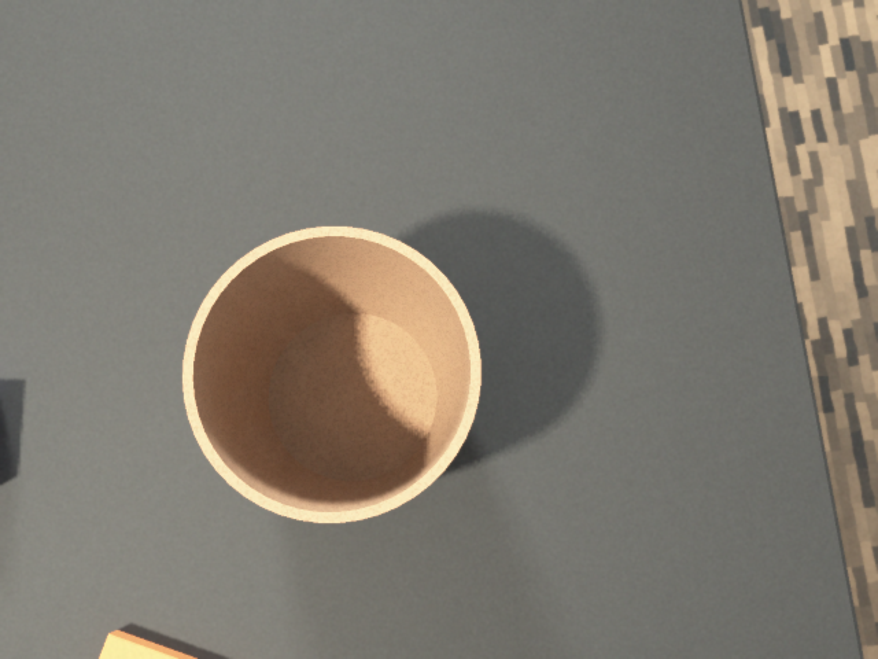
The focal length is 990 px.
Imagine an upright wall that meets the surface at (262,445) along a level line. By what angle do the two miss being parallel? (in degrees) 12
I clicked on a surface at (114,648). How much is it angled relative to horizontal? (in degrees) 0
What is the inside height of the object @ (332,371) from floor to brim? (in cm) 7.2
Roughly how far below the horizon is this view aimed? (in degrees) 81
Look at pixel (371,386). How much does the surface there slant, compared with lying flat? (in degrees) 0
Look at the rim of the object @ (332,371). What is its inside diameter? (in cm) 7.6
